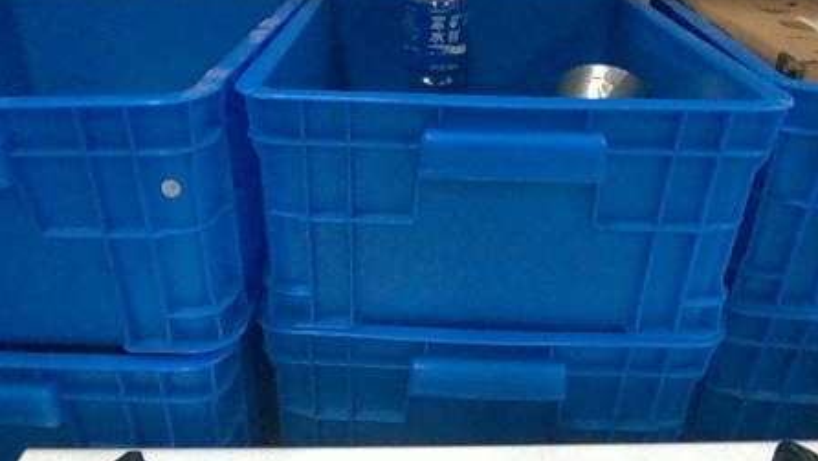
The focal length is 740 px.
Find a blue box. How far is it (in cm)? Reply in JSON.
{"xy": [26, 164], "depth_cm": 40.4}
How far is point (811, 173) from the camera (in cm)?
47.4
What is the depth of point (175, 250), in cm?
43.3
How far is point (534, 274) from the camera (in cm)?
47.4
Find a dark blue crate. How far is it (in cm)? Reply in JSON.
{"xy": [512, 206], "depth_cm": 44.7}
